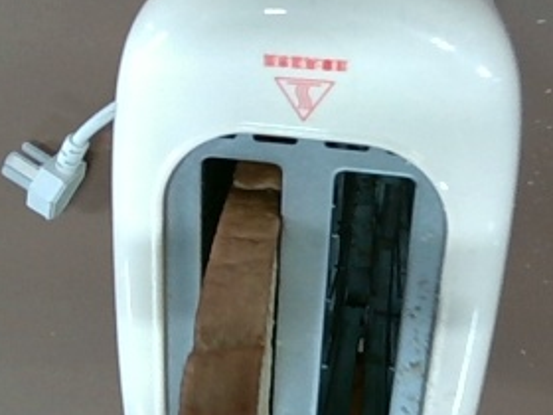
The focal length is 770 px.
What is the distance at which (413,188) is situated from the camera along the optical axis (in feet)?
0.766

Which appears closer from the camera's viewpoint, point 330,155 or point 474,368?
point 330,155

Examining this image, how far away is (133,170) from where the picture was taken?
9.46 inches

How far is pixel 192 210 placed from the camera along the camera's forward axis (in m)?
0.246

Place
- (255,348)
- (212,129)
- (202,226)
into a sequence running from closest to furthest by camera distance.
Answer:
(255,348) → (212,129) → (202,226)

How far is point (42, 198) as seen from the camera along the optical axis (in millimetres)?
407

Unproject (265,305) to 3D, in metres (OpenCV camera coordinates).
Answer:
(-0.002, 0.026, 0.213)

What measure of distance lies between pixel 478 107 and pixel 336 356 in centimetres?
11.4

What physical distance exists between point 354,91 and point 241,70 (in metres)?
0.033

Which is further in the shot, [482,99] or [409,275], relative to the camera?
[409,275]

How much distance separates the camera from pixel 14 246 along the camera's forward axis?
45.5 cm

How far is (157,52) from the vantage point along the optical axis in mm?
223

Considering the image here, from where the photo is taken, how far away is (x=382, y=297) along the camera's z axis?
270 mm

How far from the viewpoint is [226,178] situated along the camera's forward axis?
0.844 ft

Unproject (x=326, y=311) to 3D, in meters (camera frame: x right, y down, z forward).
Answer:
(0.017, 0.034, 0.259)

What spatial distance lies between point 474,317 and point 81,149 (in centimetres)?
23.6

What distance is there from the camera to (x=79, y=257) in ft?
1.480

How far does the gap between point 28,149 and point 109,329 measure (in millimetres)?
121

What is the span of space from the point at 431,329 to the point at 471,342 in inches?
0.55

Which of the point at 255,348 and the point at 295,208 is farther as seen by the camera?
the point at 295,208

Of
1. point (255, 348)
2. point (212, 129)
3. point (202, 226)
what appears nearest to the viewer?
point (255, 348)

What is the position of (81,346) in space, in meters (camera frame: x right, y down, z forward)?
(-0.116, 0.083, 0.478)
